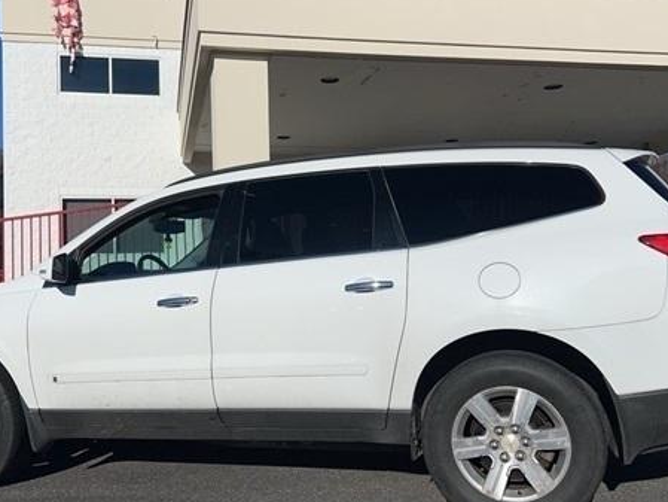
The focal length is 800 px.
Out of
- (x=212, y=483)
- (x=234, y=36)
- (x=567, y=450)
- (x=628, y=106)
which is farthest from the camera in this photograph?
(x=628, y=106)

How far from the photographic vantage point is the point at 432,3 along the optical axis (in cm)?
970

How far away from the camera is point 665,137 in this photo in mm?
17684

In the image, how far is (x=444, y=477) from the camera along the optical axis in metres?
3.99

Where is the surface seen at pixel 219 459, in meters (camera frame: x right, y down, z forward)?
(-0.76, 1.39, 5.28)

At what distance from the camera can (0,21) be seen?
1498cm

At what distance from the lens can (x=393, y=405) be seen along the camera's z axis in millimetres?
4078

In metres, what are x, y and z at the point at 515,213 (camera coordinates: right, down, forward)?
(0.92, -0.19, 4.12)

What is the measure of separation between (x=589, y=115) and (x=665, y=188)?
445 inches

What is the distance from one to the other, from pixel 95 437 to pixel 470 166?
2626 millimetres

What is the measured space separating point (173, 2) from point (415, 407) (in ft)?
44.4

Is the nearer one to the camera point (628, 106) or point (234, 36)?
point (234, 36)

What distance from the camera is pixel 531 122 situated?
15.5 meters

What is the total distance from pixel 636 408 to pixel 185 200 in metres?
2.67

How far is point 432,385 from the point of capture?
13.6 feet

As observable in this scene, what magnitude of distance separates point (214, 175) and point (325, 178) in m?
0.70

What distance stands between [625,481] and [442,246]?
1.89 m

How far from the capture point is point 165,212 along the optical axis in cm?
475

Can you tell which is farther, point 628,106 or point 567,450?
point 628,106

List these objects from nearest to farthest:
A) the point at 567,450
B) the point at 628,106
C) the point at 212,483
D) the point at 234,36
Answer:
the point at 567,450
the point at 212,483
the point at 234,36
the point at 628,106

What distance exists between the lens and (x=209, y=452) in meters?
5.48

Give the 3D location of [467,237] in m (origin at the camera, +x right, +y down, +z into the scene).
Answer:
(0.68, -0.07, 4.10)
